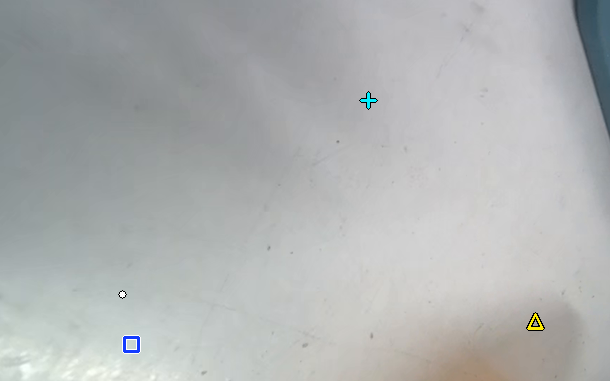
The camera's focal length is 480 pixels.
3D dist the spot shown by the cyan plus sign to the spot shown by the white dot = 78 mm
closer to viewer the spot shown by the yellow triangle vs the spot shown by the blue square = the spot shown by the blue square
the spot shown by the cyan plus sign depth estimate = 137 mm
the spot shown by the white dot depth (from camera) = 123 mm
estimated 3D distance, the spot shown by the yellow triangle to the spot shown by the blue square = 208 mm
